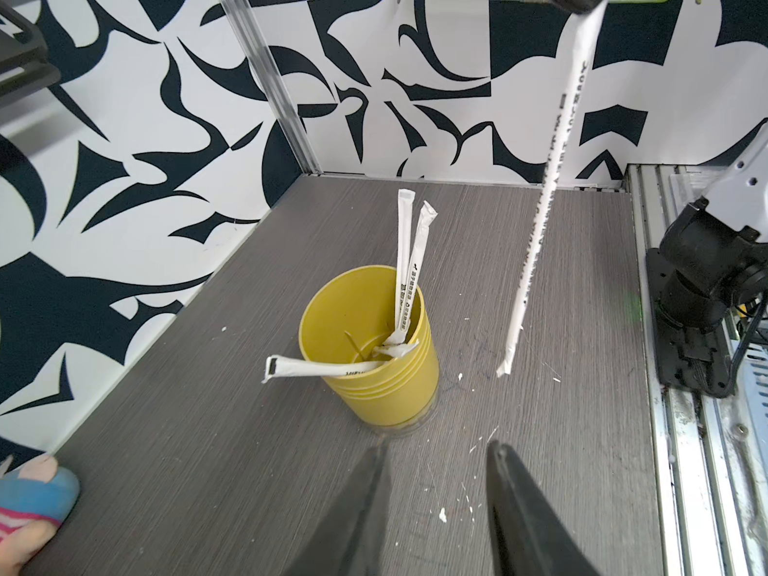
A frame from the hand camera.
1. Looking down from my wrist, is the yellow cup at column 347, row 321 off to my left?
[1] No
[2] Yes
[2] Yes
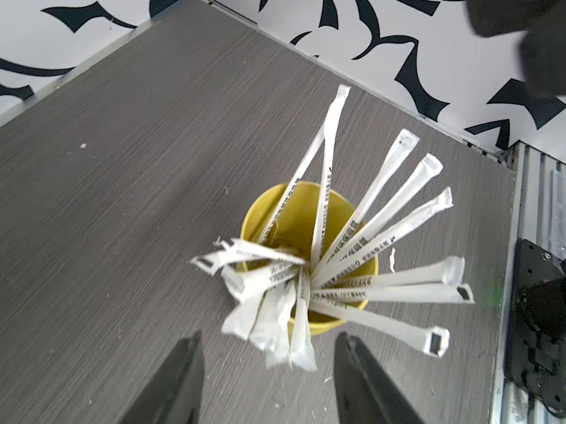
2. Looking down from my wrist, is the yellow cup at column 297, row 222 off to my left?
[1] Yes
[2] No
[2] No
